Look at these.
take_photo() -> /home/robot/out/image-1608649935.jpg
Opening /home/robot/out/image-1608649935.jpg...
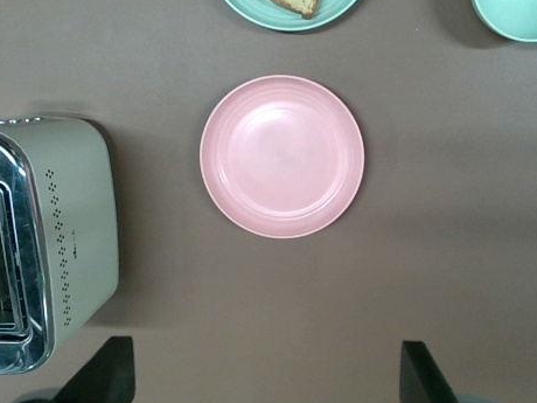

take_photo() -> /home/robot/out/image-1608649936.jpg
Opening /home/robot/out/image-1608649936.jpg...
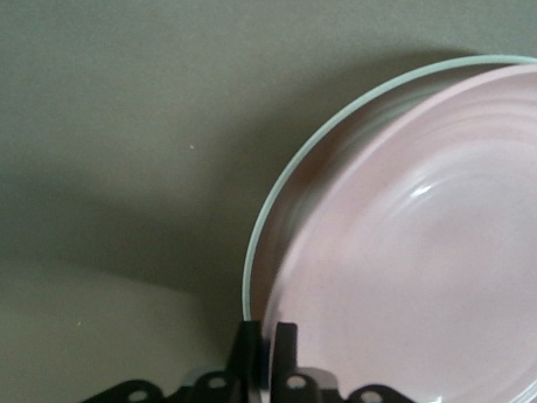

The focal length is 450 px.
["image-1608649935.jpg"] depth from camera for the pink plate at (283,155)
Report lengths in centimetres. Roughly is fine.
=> Approx. 56 centimeters
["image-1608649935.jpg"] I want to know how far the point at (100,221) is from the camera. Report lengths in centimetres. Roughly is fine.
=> Approx. 55 centimeters
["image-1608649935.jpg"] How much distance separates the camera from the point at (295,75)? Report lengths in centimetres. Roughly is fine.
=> Approx. 54 centimeters
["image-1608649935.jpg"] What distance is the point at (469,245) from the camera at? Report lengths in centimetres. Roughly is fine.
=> Approx. 56 centimeters
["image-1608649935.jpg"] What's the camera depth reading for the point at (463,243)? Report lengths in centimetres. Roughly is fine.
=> Approx. 56 centimeters
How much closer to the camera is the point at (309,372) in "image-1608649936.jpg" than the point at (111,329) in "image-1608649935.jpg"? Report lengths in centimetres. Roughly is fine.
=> 52 centimeters
